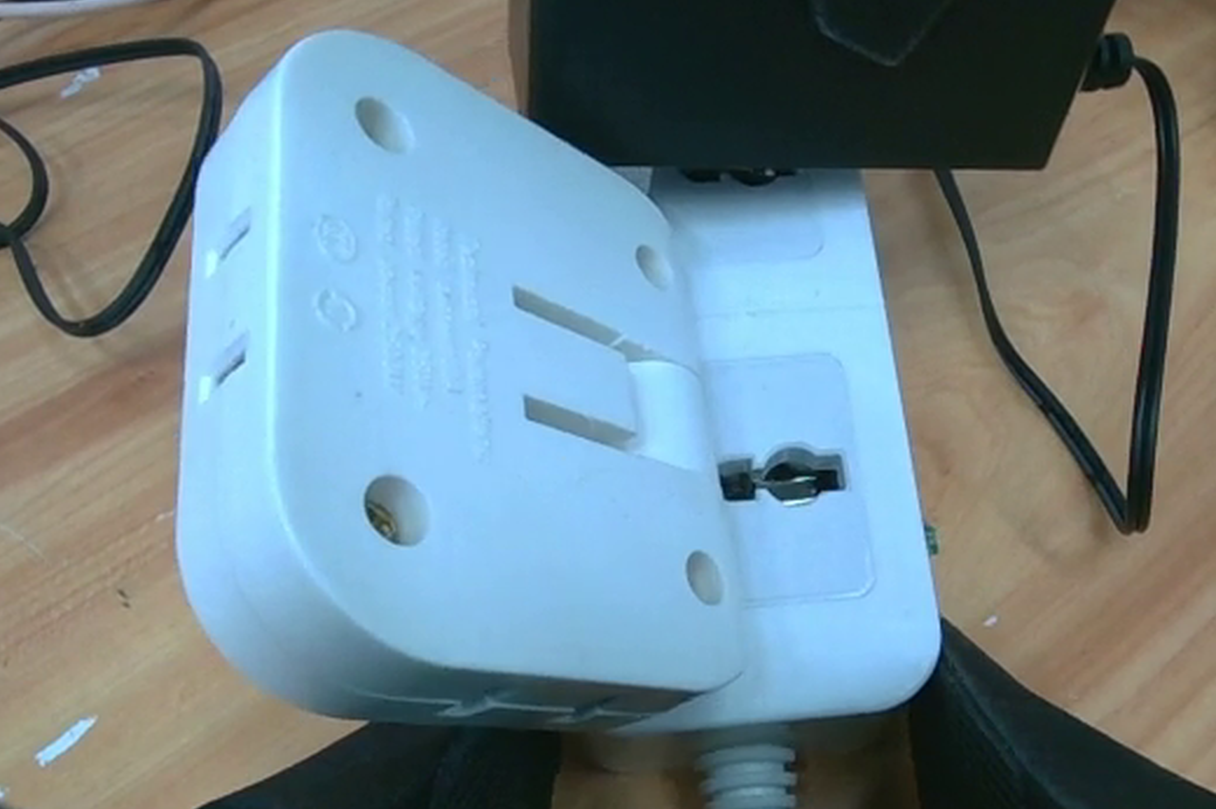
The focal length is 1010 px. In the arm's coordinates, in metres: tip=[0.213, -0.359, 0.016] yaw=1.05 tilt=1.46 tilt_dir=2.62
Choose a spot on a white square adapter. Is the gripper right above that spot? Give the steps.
White square adapter: pixel (550, 503)
Going straight down, the gripper lands at: (747, 629)
Error right in the picture ~ -0.019 m
Error up in the picture ~ -0.018 m (measured parallel to the ground, though from here the point appears above the landing spot)
Picture right, in the arm's axes = (cos(yaw), sin(yaw)) = (cos(1.05), sin(1.05)) = (0.498, 0.867)
Picture up, in the arm's axes = (-sin(yaw), cos(yaw)) = (-0.867, 0.498)
Move = error right * picture right + error up * picture up = -0.019 * (0.498, 0.867) + (-0.018) * (-0.867, 0.498) = (0.006, -0.025) m
Target = tip + move = (0.213, -0.359) + (0.006, -0.025) = (0.219, -0.384) m
Length of the move = sqrt(0.006**2 + (-0.025)**2) = 0.026 m
Lined up (within 0.02 m)? 0.026 >= 0.02, so no
